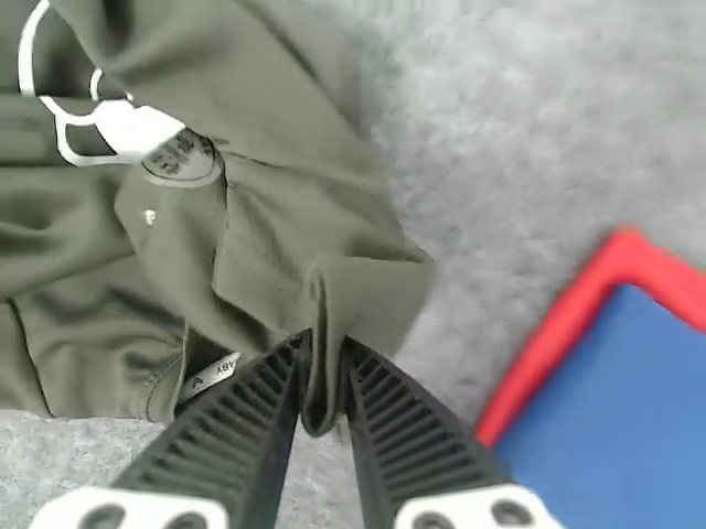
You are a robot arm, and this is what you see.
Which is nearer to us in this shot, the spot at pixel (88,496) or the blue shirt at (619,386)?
The spot at pixel (88,496) is the nearer one.
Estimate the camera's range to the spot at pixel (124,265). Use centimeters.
20.1 centimeters, roughly.
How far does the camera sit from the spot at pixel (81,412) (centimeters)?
Maybe 21.1 centimeters.
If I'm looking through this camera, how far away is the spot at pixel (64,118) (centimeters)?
The camera is 18.1 centimeters from the spot at pixel (64,118).
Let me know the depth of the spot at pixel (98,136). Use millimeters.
Close to 183 millimeters.
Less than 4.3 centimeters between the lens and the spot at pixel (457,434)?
no
